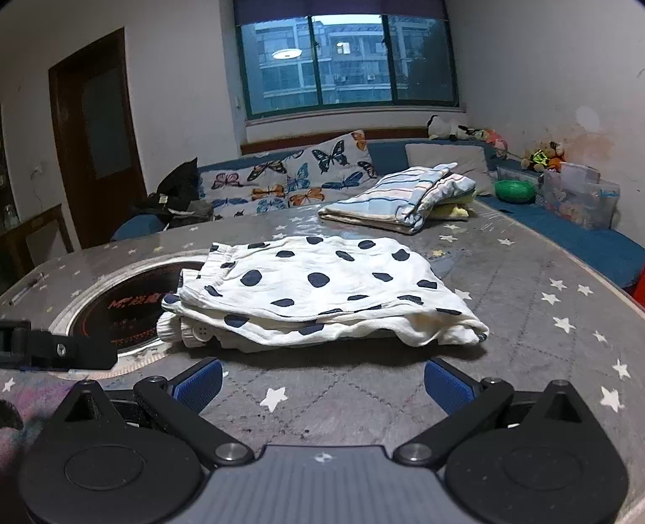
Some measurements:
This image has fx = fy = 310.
Let me know the depth of pixel (130, 49). Reply in plain English.
Seen from the camera, pixel (130, 49) lies at a depth of 1677 mm.
Could you estimate how far pixel (548, 185) is from the camera? Reply in plain English.
From the viewpoint of this photo, pixel (548, 185) is 1430 mm away.
How far is it from pixel (562, 410) over to pixel (573, 271)? Reply in plain English.
Straight-line distance, pixel (562, 410) to pixel (573, 271): 345 mm.
Need the farther of pixel (392, 100) and pixel (250, 217) from the camera. Reply in plain English.
Between pixel (392, 100) and pixel (250, 217), the greater distance from the camera belongs to pixel (392, 100).
which one is more distant pixel (573, 271) or pixel (394, 420)
Reply in plain English.
Between pixel (573, 271) and pixel (394, 420), the one lying at greater depth is pixel (573, 271).
How far does the camera sit from pixel (562, 410)? Reply in plain English.
The z-distance from the camera to pixel (562, 410) is 67 mm.
